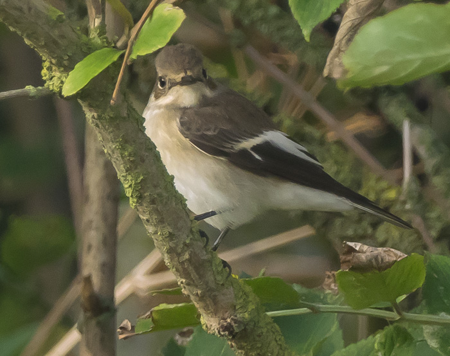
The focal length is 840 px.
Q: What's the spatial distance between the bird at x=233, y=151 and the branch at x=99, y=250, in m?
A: approximately 0.068 m
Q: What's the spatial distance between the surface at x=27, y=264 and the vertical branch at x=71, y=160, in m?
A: approximately 0.055 m
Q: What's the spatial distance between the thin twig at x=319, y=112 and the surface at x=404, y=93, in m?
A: approximately 0.039 m
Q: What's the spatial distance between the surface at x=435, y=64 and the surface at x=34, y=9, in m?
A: approximately 0.095 m
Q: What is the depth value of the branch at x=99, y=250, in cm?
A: approximately 33.8 cm
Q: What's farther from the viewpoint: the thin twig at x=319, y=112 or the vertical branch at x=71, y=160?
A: the vertical branch
